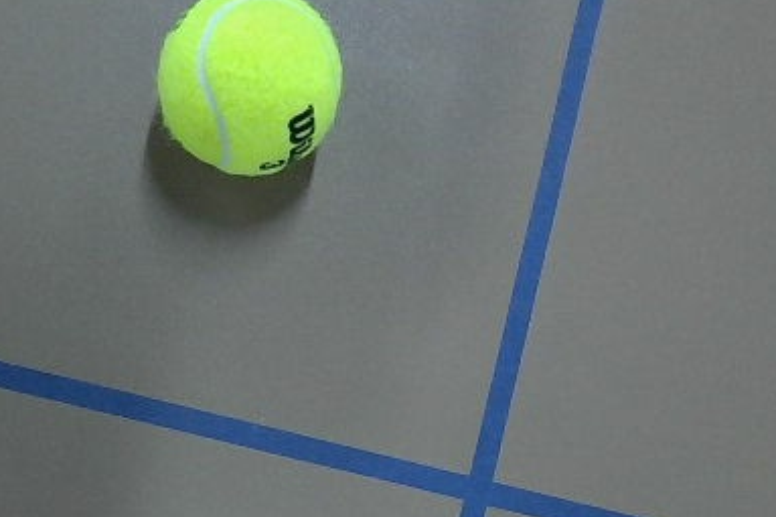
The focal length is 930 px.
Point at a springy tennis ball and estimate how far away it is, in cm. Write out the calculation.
Location: (248, 82)
Edge pixels: (189, 151), (312, 8)
Size in the image = √((312 - 189)² + (151 - 8)²) = 189 px
Actual size ≈ 6.7 cm
Depth = focal length × actual size / size in the image = 930 × 6.7 / 189 = 33.0 cm
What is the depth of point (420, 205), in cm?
38.9
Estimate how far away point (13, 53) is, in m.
0.376
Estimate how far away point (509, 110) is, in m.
0.395
